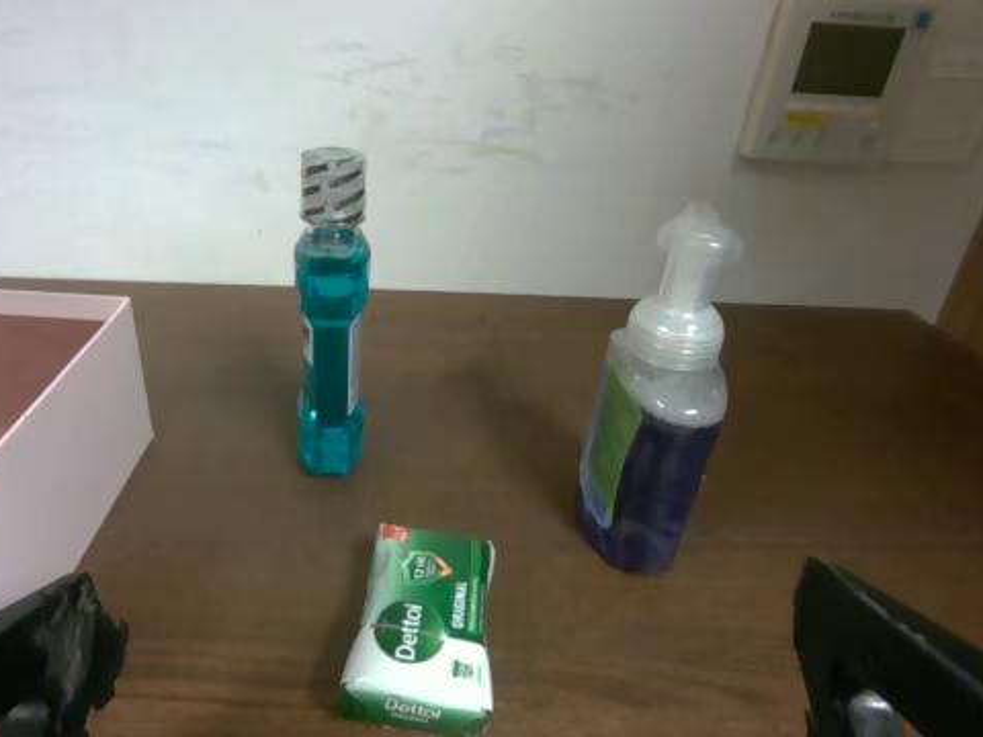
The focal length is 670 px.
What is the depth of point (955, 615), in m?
0.325
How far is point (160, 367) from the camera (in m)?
0.481
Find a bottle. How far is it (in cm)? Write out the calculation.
Pixel: (662, 406)
Edge pixels: (604, 372), (725, 402)
Apparent size = sqrt((725 - 604)^2 + (402 - 372)^2) = 125 px
Physical size: about 5.6 cm
Depth = focal length * physical size / apparent size = 670 * 5.6 / 125 = 30.0 cm
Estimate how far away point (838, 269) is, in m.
0.646
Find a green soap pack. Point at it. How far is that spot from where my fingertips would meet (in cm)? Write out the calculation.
Where the fingertips would meet: at (420, 610), depth: about 9.5 cm
Green soap pack: at (416, 678), depth: about 24.2 cm
Forward = object depth - fingertip depth = 24.2 - 9.5 = 14.7 cm
Right of the fingertips: about -0.2 cm
Down from the fingertips: about 7.9 cm
Distance = sqrt(forward^2 + right^2 + down^2) = sqrt(14.7^2 + (-0.2)^2 + 7.9^2) = 16.7 cm
